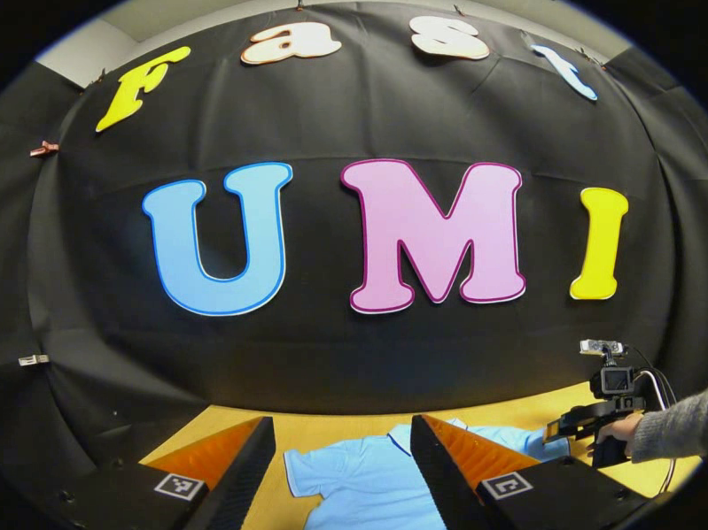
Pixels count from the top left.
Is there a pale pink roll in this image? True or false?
false
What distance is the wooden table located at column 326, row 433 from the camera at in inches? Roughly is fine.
21
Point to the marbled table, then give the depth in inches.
not visible
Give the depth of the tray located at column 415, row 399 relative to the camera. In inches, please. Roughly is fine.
not in the image
